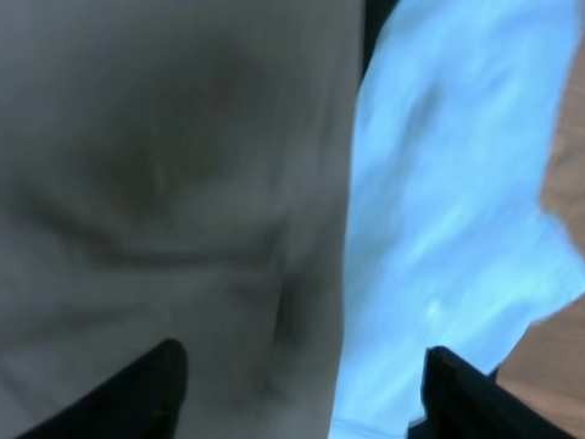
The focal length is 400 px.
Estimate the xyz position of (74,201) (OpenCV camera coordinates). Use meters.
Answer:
(-0.081, -0.007, 0.149)

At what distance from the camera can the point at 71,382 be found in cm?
15.4

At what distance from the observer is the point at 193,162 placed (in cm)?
15.0

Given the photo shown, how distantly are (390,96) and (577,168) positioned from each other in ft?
0.322

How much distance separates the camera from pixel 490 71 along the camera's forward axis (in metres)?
0.167

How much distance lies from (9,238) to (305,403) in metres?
0.136

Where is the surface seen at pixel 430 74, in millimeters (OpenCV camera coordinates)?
(59, -61, 165)

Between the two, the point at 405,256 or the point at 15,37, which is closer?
the point at 15,37

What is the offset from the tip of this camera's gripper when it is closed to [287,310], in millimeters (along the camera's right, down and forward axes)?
(-5, 4, 69)

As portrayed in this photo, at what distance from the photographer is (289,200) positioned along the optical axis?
15.7 centimetres

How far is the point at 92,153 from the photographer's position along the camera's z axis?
14.7 centimetres

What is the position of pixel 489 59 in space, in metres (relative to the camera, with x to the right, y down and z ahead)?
(0.085, -0.069, 0.166)

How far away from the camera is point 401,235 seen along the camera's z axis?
172 mm

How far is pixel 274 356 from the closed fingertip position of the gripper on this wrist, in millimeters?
76

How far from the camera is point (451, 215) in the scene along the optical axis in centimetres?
17.3

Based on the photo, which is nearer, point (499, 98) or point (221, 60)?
point (221, 60)

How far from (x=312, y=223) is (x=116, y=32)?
10.0 centimetres

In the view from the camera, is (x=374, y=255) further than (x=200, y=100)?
Yes

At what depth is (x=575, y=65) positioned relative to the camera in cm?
17.2

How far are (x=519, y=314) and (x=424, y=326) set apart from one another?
4.8 centimetres

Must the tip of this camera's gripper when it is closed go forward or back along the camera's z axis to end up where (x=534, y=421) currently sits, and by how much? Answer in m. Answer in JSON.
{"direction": "back", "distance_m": 0.037}

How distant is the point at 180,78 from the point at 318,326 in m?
0.112

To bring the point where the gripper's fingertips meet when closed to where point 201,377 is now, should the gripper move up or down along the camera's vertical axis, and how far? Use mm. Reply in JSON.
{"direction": "down", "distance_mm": 30}

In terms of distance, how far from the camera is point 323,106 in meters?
0.156

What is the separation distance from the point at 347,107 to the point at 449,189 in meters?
0.057
